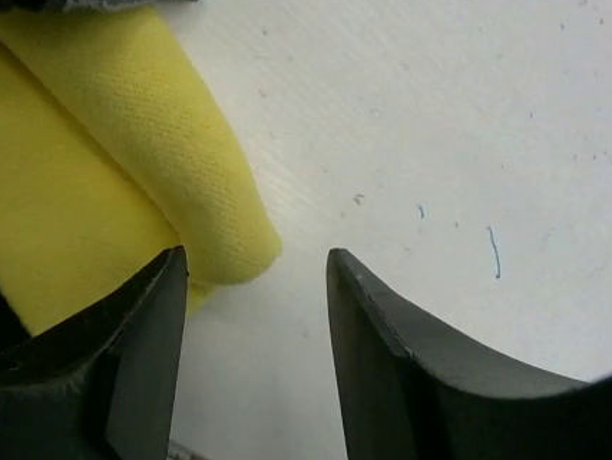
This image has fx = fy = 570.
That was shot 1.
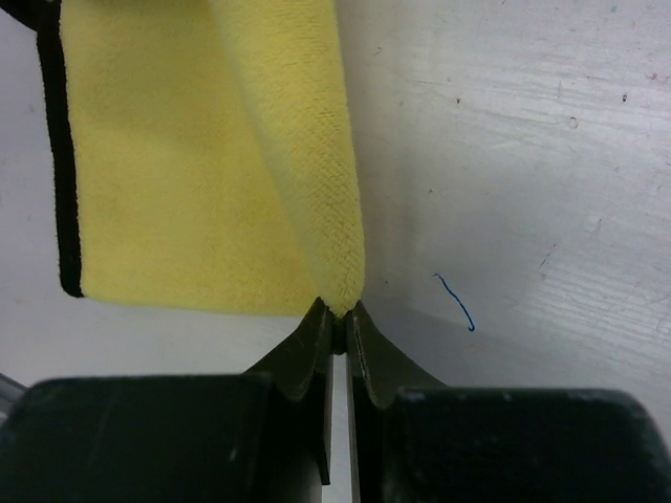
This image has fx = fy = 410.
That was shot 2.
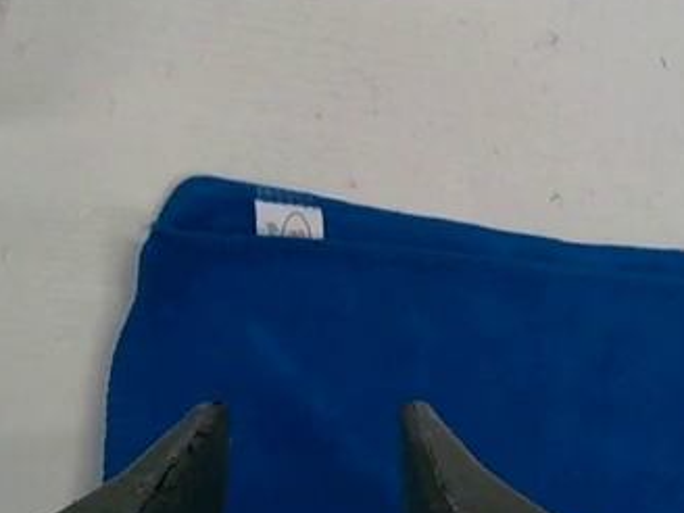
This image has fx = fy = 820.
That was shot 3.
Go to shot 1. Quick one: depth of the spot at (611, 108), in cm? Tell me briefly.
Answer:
About 29.2 centimeters from the camera.
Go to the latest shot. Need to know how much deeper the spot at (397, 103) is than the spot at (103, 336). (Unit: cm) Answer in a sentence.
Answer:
That's about 4.8 centimeters.
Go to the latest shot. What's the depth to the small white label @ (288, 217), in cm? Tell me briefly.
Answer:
Depth: 29.0 centimeters.
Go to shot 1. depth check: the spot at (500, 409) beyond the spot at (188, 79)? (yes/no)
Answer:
no
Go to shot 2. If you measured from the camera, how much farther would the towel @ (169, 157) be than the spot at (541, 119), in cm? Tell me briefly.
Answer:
4.3 centimeters more distance.
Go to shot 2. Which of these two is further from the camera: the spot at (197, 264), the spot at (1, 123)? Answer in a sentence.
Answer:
The spot at (1, 123) is the farther one.
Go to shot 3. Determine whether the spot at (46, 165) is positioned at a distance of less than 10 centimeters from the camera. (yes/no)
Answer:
no
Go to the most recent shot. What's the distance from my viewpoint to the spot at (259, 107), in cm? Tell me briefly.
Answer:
29.3 centimeters from the camera.
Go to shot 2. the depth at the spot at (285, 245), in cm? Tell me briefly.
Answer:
Depth: 15.5 centimeters.
